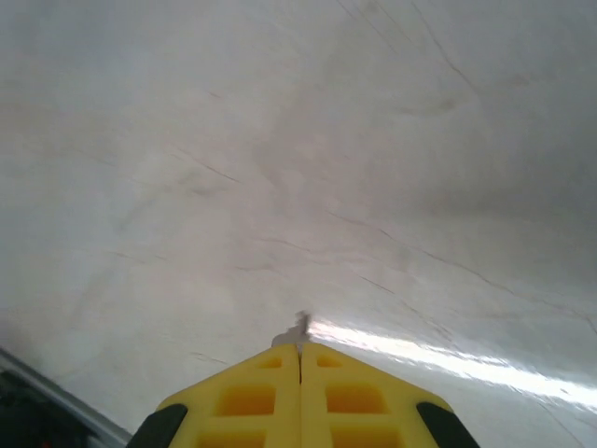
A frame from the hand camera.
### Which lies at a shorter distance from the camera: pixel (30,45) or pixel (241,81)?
Pixel (241,81)

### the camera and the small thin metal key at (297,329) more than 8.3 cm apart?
Yes

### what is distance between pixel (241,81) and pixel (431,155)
~10.9 cm

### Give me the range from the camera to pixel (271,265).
~19.8 cm

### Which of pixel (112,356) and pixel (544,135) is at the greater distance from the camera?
Pixel (112,356)

